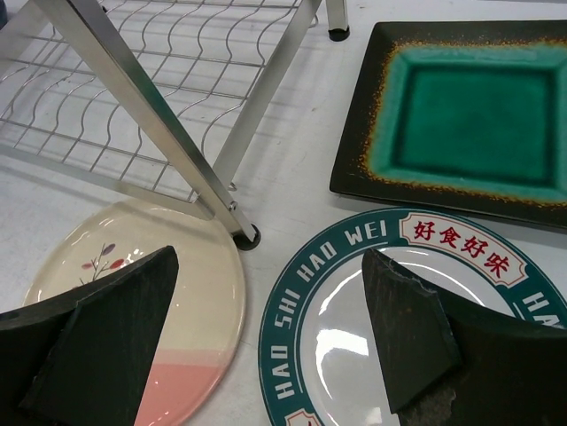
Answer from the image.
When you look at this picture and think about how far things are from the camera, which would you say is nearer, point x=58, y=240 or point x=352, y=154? Point x=352, y=154 is closer.
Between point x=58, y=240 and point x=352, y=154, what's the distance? They're about 30.7 centimetres apart.
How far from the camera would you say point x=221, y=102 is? About 38.7 centimetres from the camera.
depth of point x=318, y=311 Looks like 25.8 centimetres.
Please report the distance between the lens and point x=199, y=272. I'd estimate 29.9 centimetres.
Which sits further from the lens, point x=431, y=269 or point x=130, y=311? It's point x=431, y=269.
